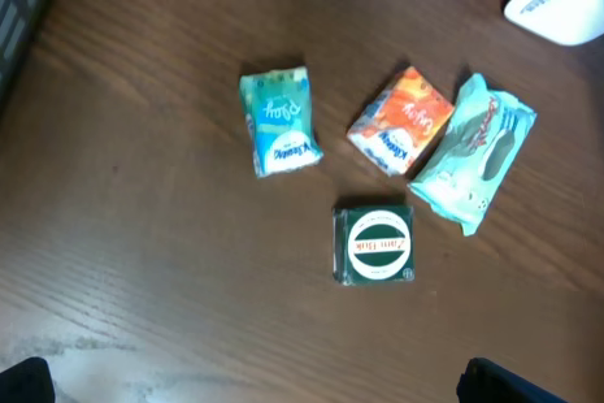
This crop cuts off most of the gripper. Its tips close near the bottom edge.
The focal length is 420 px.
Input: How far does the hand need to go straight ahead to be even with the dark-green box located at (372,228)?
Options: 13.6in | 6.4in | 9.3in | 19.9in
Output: 9.3in
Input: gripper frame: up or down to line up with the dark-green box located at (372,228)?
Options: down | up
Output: down
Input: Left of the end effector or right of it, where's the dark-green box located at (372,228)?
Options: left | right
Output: right
